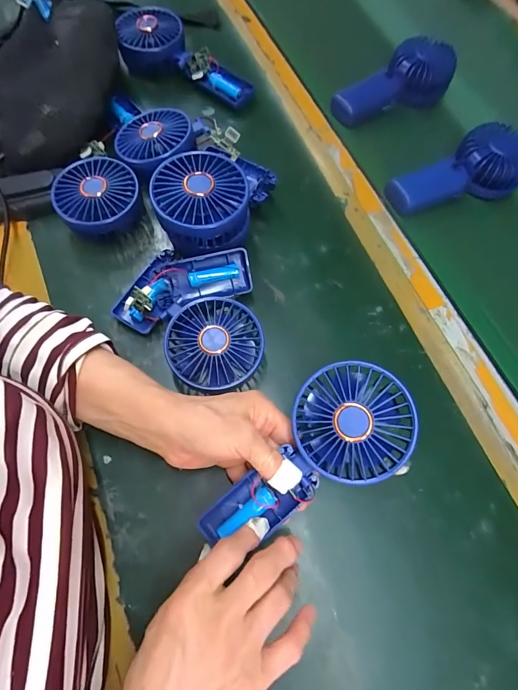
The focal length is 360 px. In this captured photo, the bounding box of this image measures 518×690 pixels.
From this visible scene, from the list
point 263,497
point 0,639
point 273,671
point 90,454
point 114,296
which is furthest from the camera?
point 114,296

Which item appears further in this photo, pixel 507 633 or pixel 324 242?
pixel 324 242

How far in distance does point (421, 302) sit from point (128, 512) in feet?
1.138

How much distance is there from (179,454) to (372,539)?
0.182 meters

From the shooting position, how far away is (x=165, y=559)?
299 mm

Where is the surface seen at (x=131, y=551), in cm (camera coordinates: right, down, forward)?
(-10.6, 17.2, 29.9)

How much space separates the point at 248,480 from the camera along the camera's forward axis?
0.918 feet

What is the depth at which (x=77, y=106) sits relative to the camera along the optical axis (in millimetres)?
412

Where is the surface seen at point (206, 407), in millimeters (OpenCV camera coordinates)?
(-37, 44, 256)

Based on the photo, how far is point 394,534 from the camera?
12.17 inches

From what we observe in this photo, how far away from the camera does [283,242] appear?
16.42 inches

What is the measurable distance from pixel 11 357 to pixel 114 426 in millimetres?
91

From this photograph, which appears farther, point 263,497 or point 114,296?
point 114,296

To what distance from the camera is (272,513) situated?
0.273m

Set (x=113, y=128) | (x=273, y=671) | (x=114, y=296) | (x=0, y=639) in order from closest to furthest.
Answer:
(x=0, y=639), (x=273, y=671), (x=114, y=296), (x=113, y=128)

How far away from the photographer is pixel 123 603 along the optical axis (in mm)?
281

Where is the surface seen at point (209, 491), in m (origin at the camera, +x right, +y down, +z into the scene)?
(-0.044, 0.130, 0.320)

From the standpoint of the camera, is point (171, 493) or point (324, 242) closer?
point (171, 493)

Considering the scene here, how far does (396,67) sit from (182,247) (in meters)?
0.404

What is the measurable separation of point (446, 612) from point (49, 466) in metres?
0.320

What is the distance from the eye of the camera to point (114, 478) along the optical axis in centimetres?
31.6

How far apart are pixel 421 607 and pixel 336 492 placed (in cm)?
10.5

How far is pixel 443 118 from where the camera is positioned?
54.7cm
